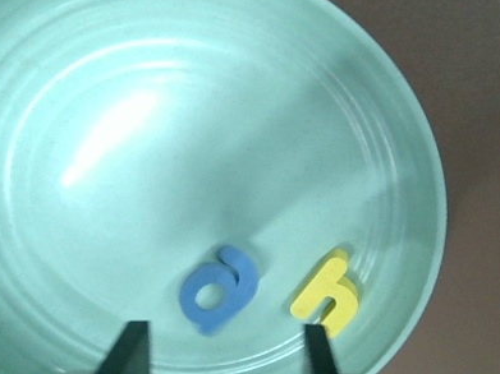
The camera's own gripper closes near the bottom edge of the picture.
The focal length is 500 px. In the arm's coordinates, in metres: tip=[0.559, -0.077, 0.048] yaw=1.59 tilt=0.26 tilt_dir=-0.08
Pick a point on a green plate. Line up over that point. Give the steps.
Green plate: at (134, 107)
Spot straight below the gripper: (234, 289)
Gap right in the image ≈ -0.034 m
Gap up in the image ≈ 0.077 m
Image right, in the arm's axes = (cos(yaw), sin(yaw)) = (cos(1.59), sin(1.59)) = (-0.019, 1.000)
Image up, in the arm's axes = (-sin(yaw), cos(yaw)) = (-1.000, -0.019)
Move = gap right * image right + gap up * image up = -0.034 * (-0.019, 1.000) + 0.077 * (-1.000, -0.019) = (-0.076, -0.035) m
New position = tip + move = (0.559, -0.077) + (-0.076, -0.035) = (0.483, -0.112) m
Distance to move = sqrt((-0.076)^2 + (-0.035)^2) = 0.084 m
Already lined up (within 0.02 m)? 0.084 >= 0.02, so no
